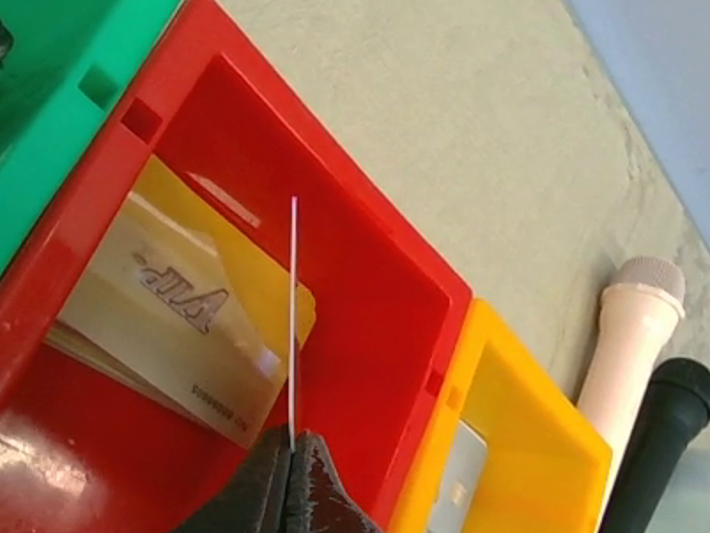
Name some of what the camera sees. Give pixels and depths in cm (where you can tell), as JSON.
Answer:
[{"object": "thin card", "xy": [293, 312]}, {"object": "tan card", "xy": [186, 321], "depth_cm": 20.0}, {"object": "silvery card", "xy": [457, 491], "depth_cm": 28.9}, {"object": "red bin", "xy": [355, 232], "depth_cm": 20.0}, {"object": "yellow bin", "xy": [532, 491], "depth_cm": 28.8}]

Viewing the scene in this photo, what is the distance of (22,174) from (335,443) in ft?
0.40

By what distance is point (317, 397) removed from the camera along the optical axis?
0.22 metres

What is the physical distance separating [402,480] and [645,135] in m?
0.42

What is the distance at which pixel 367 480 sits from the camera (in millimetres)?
190

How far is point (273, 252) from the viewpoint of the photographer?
222 millimetres

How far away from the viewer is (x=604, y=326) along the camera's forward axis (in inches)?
17.07

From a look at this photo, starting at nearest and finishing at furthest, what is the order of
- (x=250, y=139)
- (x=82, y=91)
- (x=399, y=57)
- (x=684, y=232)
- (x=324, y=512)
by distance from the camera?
1. (x=324, y=512)
2. (x=82, y=91)
3. (x=250, y=139)
4. (x=399, y=57)
5. (x=684, y=232)

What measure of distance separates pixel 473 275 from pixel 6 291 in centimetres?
26.7

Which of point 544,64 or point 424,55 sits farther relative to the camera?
point 544,64

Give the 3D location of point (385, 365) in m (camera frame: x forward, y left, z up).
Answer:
(0.212, -0.009, -0.031)

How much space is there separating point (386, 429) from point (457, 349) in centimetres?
3.4

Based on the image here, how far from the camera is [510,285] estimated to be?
1.245 feet

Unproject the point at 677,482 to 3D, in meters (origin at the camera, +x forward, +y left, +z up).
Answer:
(0.449, -0.213, -0.143)

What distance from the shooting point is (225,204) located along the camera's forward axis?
0.21 meters

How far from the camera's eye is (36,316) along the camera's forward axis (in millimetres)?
119

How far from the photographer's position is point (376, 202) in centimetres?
19.4

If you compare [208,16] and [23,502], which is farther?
[23,502]
